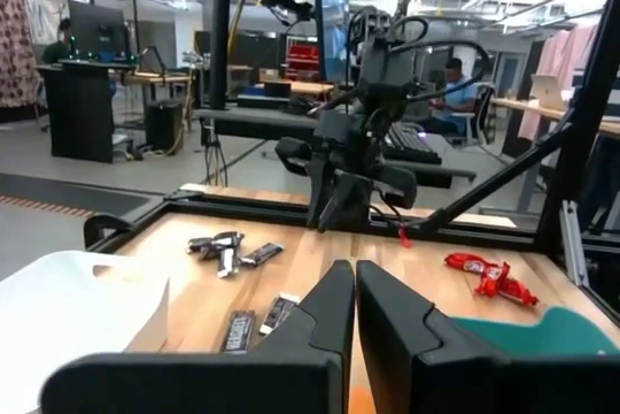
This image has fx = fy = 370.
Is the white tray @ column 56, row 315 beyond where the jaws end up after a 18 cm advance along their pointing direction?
yes
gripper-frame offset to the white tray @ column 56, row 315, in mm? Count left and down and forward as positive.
298, 188, 239
